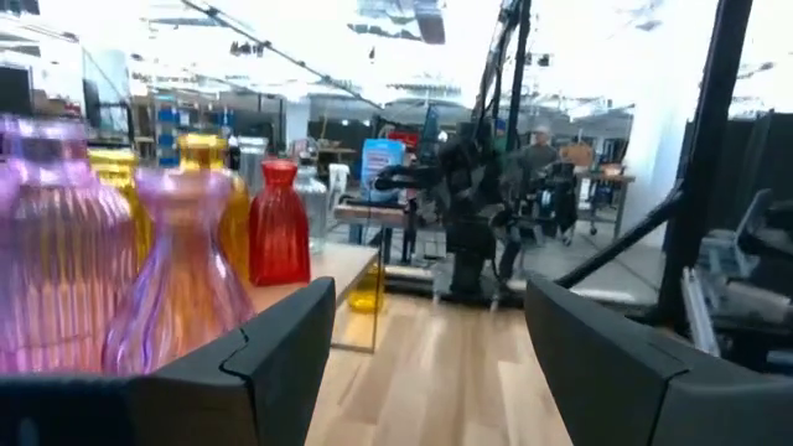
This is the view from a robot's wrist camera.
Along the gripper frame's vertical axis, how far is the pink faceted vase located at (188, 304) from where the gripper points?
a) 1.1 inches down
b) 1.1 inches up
a)

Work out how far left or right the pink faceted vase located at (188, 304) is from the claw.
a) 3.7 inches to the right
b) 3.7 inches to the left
b)

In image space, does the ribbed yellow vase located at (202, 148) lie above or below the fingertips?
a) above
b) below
a)

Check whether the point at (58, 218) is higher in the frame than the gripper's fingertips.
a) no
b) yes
b)

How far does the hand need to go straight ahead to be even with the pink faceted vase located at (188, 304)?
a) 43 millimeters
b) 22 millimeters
a)

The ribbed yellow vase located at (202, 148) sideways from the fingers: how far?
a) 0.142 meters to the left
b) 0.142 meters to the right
a)

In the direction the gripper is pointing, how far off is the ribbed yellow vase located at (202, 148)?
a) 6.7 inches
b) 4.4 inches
a)

